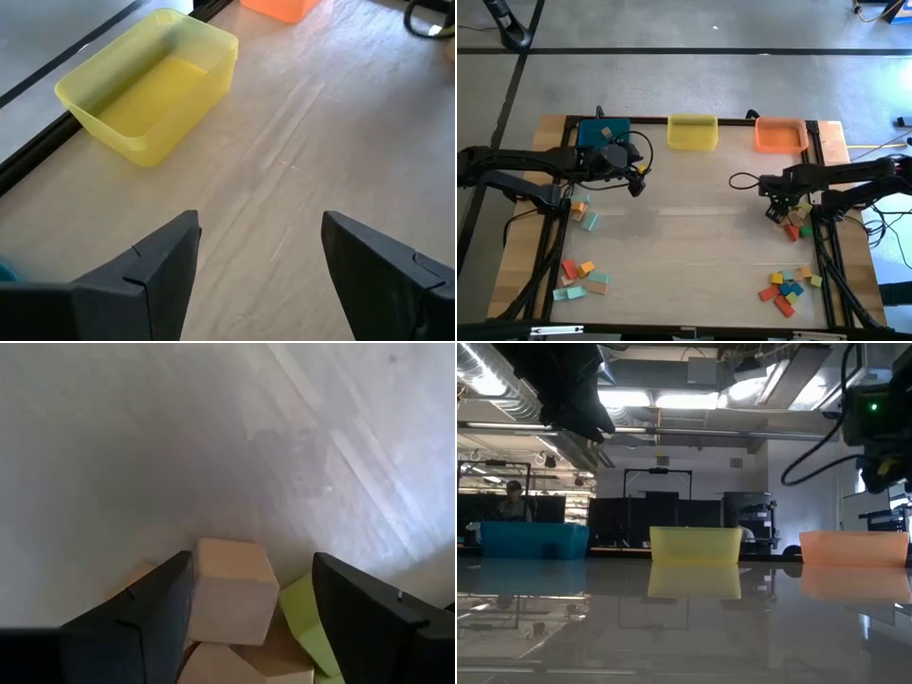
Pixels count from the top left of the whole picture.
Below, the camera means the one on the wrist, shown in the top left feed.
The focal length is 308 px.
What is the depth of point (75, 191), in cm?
33.0
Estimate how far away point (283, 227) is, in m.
0.309
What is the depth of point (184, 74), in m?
0.421
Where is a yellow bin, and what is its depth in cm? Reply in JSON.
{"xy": [150, 84], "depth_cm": 41.0}
